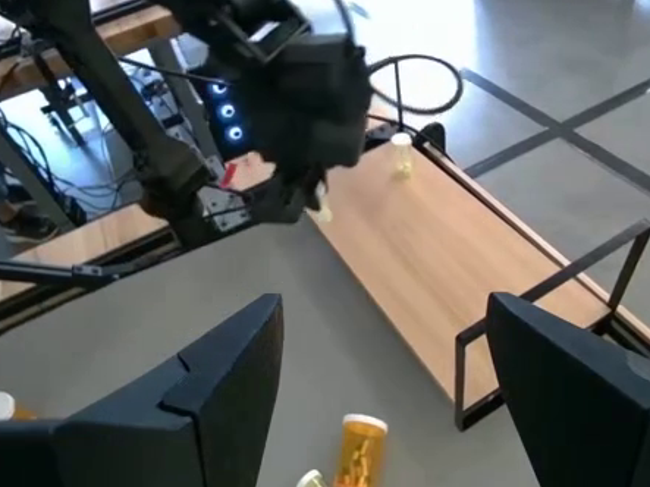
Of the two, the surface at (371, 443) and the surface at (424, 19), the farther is the surface at (424, 19).
